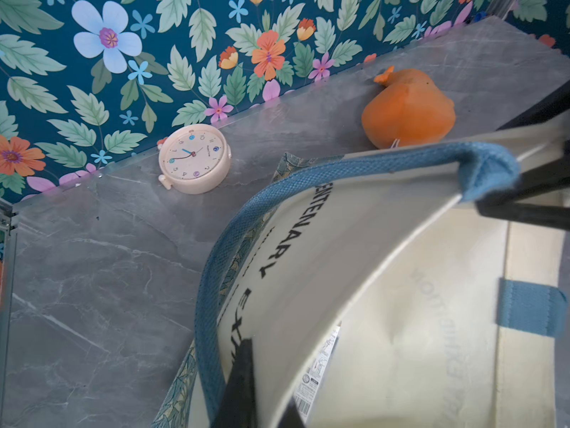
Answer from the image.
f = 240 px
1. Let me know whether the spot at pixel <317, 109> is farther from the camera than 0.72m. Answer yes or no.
No.
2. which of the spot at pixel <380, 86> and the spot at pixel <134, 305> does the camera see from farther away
The spot at pixel <380, 86>.
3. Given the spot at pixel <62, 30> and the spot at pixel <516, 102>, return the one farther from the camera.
The spot at pixel <516, 102>.
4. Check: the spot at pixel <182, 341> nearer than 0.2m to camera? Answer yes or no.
No.
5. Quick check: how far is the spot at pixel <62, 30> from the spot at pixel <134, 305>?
0.376m.
